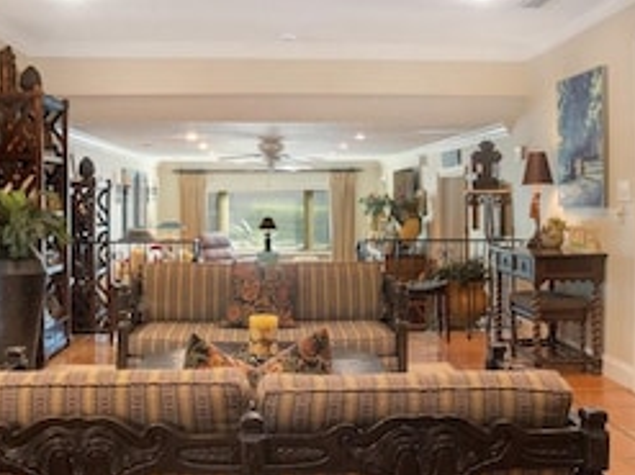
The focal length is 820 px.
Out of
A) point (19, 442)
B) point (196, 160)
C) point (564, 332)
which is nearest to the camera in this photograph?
point (19, 442)

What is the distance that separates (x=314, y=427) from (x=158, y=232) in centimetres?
1358

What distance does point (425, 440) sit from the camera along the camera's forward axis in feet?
6.03

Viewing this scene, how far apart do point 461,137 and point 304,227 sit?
7.49 meters

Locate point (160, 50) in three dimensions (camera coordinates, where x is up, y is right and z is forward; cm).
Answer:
(149, -125, 640)

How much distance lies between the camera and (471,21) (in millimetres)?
5645

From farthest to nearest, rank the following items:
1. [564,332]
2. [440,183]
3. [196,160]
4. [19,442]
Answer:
1. [196,160]
2. [440,183]
3. [564,332]
4. [19,442]

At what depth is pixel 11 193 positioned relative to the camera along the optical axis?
16.5 ft

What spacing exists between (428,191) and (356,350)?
8.39 metres

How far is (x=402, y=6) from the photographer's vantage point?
5.23 m

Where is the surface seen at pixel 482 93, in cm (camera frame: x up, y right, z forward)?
(117, 133, 662)

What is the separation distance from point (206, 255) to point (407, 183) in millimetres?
4313

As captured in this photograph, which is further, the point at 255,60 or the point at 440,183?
the point at 440,183

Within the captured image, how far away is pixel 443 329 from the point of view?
6907 mm

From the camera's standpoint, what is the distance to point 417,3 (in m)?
5.16

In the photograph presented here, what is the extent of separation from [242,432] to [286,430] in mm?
104

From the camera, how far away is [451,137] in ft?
35.1

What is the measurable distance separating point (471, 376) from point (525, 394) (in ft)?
0.41

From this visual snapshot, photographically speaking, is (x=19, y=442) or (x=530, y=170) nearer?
(x=19, y=442)

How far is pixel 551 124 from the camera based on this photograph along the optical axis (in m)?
6.16

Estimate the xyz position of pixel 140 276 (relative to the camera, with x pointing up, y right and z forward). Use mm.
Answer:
(-232, -1105, 5083)

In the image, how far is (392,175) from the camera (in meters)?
15.6

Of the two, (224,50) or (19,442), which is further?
(224,50)
